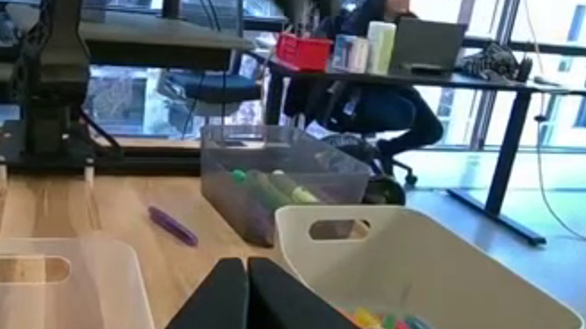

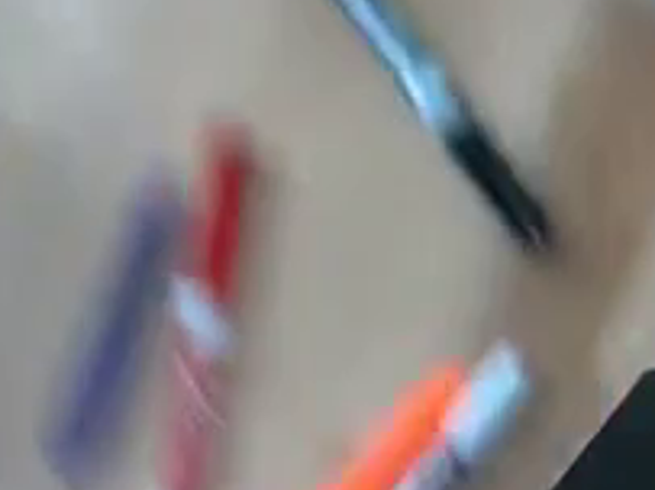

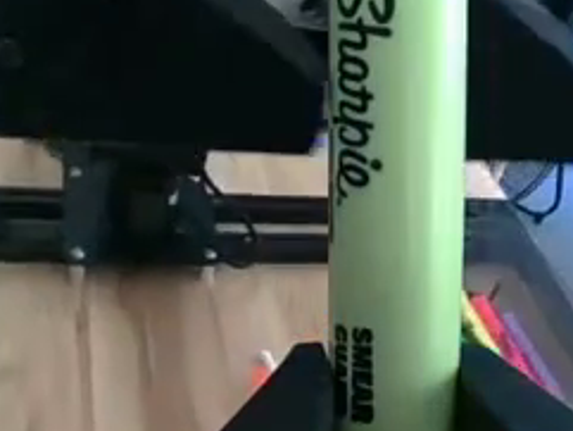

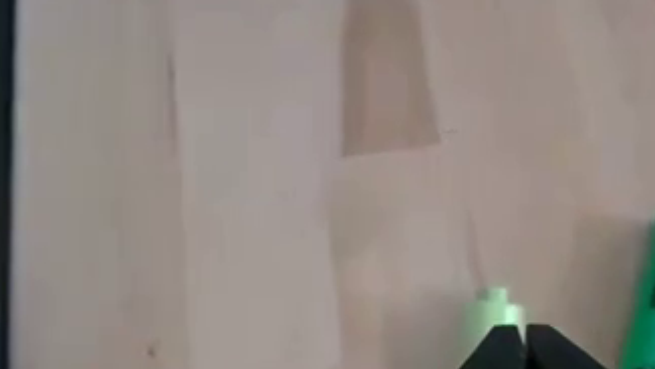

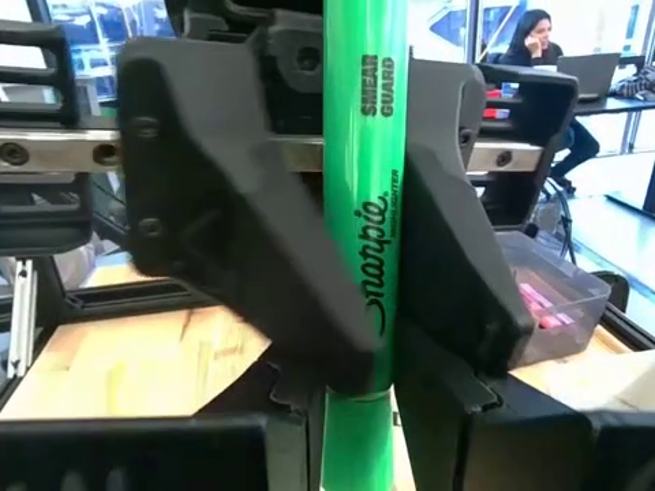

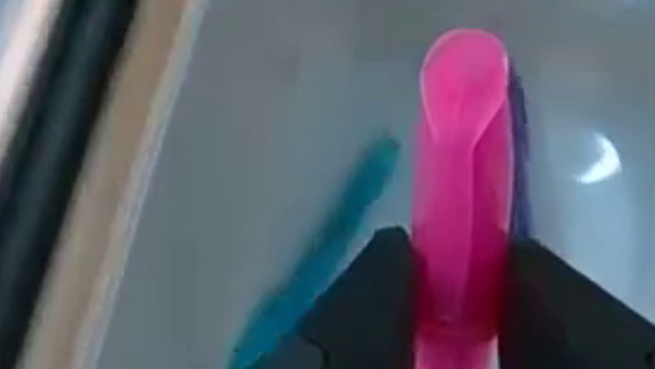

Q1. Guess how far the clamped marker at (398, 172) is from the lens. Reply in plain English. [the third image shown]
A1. The clamped marker at (398, 172) sits about 0.09 m away.

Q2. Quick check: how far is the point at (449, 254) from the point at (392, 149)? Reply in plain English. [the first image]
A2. Just about 2.76 m.

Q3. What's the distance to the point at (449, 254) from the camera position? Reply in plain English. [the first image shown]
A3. About 0.48 m from the camera.

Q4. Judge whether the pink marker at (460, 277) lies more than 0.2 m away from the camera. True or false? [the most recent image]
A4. false

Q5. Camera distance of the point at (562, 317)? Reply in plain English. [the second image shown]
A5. The depth is 0.28 m.

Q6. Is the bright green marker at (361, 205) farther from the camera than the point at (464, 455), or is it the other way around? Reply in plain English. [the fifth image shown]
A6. The more distant is the bright green marker at (361, 205).

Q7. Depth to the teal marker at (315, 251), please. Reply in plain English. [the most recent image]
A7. 0.23 m, roughly.

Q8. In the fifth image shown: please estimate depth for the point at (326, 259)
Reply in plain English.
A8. Depth: 0.07 m.

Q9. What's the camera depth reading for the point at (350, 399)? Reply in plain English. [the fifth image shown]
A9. Looks like 0.09 m.

